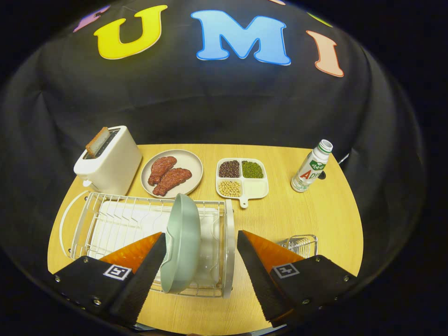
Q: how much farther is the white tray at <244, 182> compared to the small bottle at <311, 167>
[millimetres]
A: around 91 mm
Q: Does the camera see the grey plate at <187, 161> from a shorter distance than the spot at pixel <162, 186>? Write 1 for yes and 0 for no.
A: 0
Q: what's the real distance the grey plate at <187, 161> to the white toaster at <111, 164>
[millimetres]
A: around 249 mm
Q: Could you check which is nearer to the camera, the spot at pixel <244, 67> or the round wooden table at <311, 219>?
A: the round wooden table at <311, 219>
